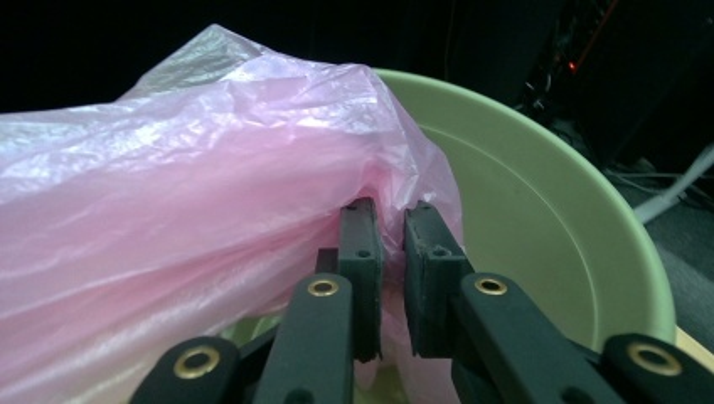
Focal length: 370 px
Give the range difference of the surface at 448,29 relative to the bag at pixel 169,211. Use inches. 53.3 inches
Determine the distance from the surface at 111,228 to the bag at pixel 169,211. Use inches. 0.6 inches
In terms of distance from the camera, does the surface at 223,105 exceed the surface at 71,317? yep
How far away does the surface at 111,228 sit from the point where this was shot, in inches? 3.7 inches
Compare the surface at 667,261 with the surface at 580,61: which one is closer to the camera? the surface at 667,261
What's the 3D distance the surface at 448,29 to the surface at 223,105, in inches? 60.8 inches
Find the distance between the surface at 654,98 and the camera. Use inches. 51.1 inches
